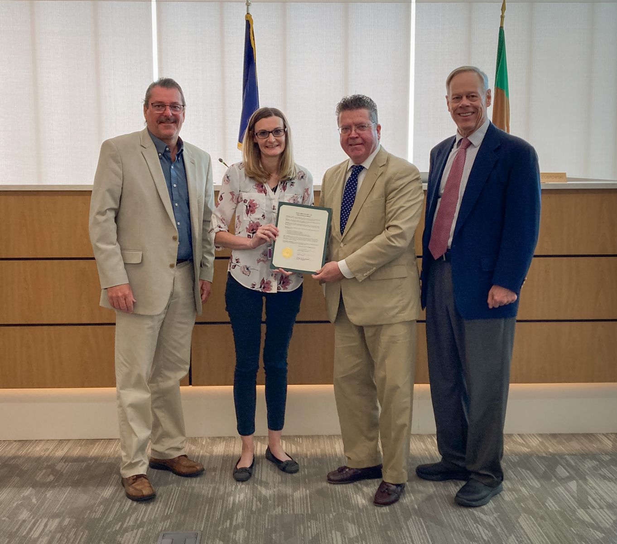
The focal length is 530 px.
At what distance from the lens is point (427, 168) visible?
575 cm

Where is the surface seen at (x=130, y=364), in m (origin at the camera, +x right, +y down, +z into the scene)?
(-0.79, 0.41, 2.32)

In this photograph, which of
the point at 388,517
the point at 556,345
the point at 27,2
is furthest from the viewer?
the point at 27,2

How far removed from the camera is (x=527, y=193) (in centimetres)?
208

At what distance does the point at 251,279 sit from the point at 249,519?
0.98m

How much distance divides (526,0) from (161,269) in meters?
5.09

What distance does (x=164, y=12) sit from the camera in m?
5.26

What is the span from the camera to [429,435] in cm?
303

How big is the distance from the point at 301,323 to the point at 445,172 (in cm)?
119

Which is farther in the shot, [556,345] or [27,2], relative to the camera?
[27,2]

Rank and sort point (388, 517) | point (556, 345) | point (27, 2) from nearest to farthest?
point (388, 517) < point (556, 345) < point (27, 2)

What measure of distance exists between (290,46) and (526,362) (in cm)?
391

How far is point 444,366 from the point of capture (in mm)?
2385

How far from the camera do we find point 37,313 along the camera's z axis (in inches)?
115

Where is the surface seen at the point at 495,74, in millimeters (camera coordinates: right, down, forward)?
(1748, -1850, 4918)

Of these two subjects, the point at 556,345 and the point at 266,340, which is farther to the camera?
the point at 556,345

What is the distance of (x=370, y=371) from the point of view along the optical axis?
239cm

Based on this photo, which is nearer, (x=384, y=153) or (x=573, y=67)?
(x=384, y=153)

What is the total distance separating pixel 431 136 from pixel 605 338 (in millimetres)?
3083

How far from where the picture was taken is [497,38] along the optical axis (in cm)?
543

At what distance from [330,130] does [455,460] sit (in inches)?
151

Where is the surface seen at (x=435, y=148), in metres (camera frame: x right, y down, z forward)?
(0.58, -0.57, 2.42)

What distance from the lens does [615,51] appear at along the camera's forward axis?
5.57 metres
